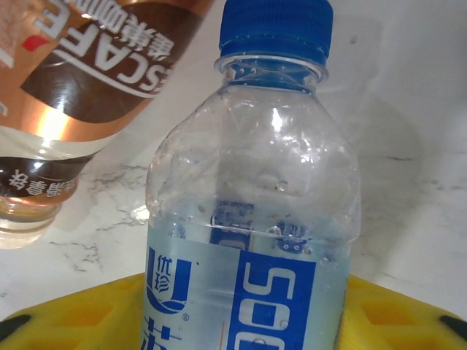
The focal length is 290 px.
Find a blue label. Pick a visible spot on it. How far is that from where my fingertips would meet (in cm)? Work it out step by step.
Where the fingertips would meet: at (235, 288), depth: about 9.3 cm
Blue label: at (273, 286), depth: about 6.3 cm
Ahead = object depth - fingertip depth = 6.3 - 9.3 = -3.0 cm
Right of the fingertips: about 0.8 cm
Down from the fingertips: about -1.2 cm
Straight-line distance = sqrt(ahead^2 + right^2 + down^2) = sqrt((-3.0)^2 + 0.8^2 + (-1.2)^2) = 3.3 cm
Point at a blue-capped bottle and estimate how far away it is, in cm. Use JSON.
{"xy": [253, 187], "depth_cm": 6.7}
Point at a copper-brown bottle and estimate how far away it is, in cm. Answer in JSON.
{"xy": [85, 63], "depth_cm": 8.0}
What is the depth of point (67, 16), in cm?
7.2
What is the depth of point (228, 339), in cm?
6.4
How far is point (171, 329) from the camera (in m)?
0.067
